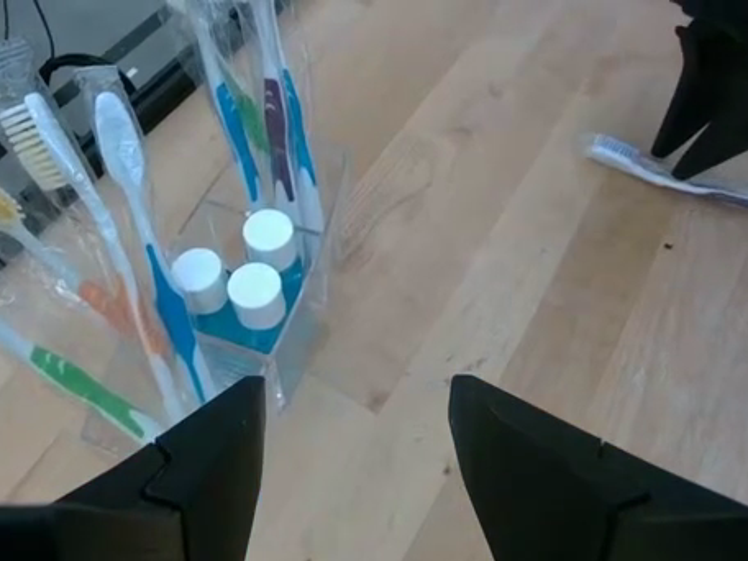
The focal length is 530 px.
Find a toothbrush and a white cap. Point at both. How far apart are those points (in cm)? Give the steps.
Toothbrush: at (122, 148), depth ~ 18.7 cm
White cap: at (256, 289), depth ~ 21.7 cm
Gap across the image ~ 6.6 cm
Depth gap = 21.7 - 18.7 = 3.0 cm
Total distance = sqrt(gap across the image**2 + depth gap**2) = sqrt(6.6**2 + 3.0**2) = 7.2 cm
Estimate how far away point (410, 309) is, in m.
0.32
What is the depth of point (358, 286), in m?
0.33
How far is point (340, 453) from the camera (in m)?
0.28
